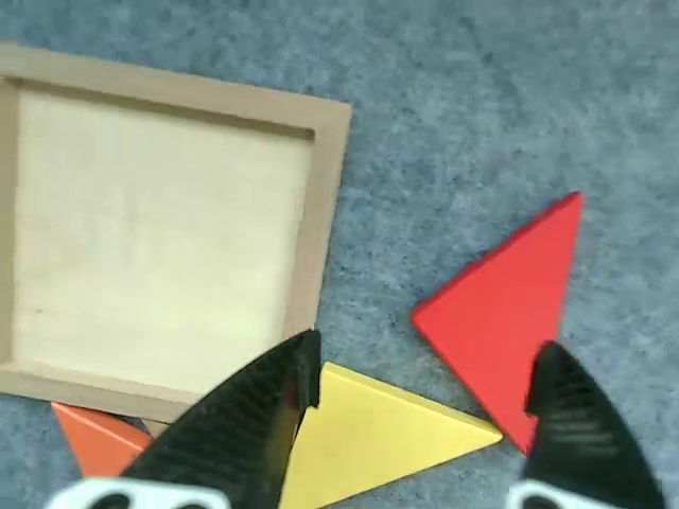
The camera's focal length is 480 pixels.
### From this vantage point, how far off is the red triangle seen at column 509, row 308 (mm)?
161mm

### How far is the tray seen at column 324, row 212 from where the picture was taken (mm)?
157mm

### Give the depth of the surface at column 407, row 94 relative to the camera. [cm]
15.8cm

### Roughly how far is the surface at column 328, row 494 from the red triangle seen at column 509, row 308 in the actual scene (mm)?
96mm

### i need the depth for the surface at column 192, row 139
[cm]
16.2cm

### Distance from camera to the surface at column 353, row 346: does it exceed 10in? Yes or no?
no

